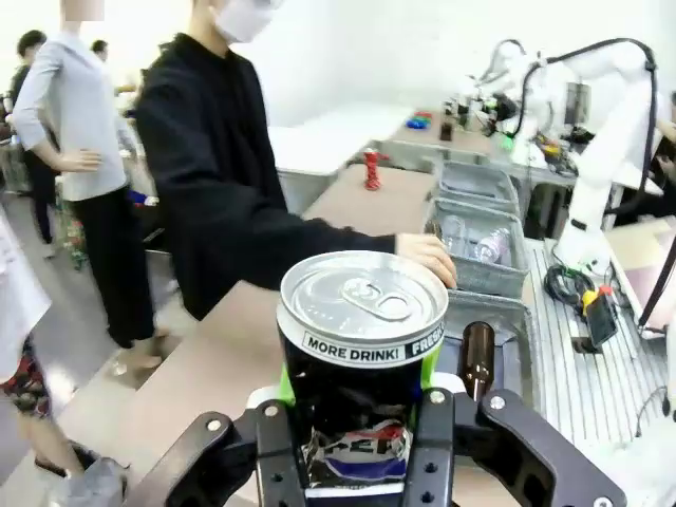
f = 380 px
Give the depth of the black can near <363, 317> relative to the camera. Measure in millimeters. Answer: About 113mm
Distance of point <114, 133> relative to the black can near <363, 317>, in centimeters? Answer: About 142.6cm
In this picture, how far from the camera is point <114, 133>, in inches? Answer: About 46.3in
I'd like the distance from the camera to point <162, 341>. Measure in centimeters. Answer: About 176.6cm
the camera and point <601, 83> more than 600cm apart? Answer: No
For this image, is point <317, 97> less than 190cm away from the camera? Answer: No
